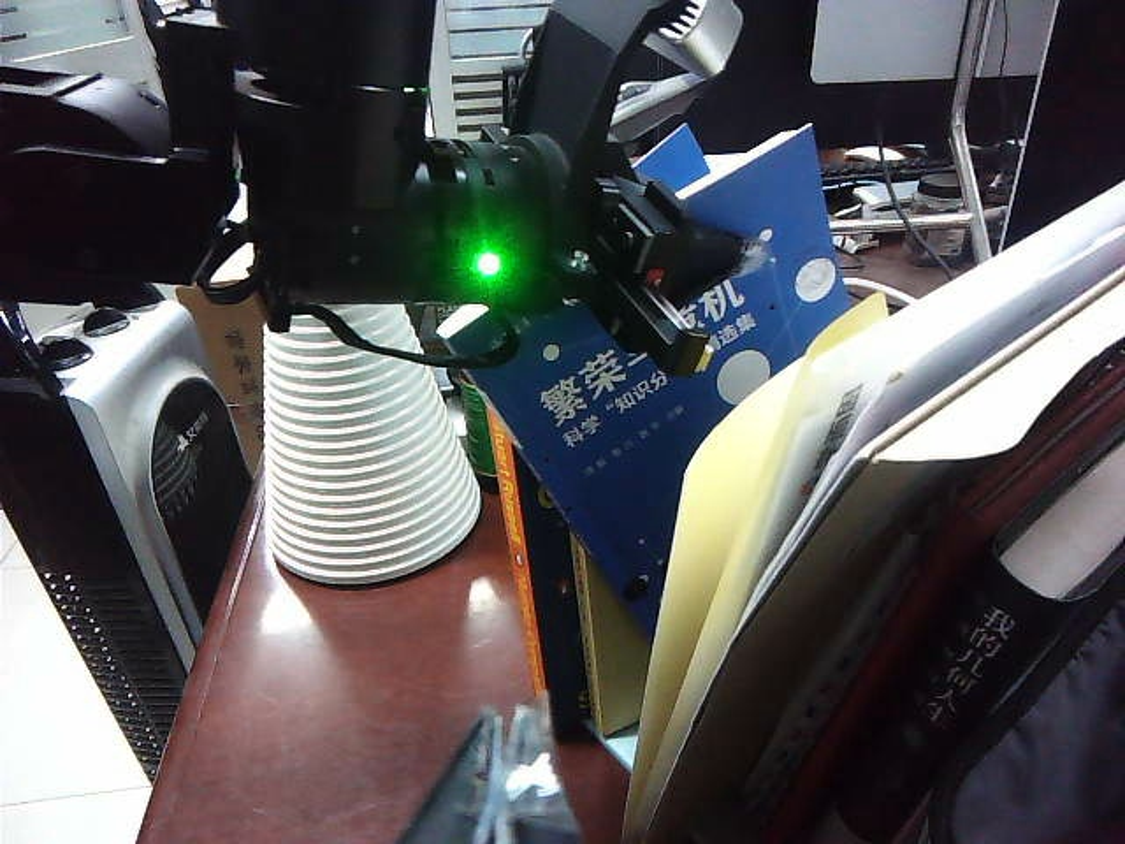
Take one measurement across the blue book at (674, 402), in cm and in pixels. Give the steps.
Real size ≈ 16.0 cm
Edges: (556, 504), (834, 267)
Size in the image = √((834 − 556)² + (504 − 267)²) = 365 px
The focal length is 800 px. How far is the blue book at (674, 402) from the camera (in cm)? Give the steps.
Depth = focal length × real size ÷ size in the image = 800 × 16.0 ÷ 365 = 35.1 cm
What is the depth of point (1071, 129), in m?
0.488
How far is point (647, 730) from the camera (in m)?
0.334
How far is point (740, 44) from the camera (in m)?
0.960
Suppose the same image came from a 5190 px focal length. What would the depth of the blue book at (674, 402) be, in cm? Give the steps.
Depth = focal length × real size ÷ size in the image = 5190 × 16.0 ÷ 365 = 227.5 cm
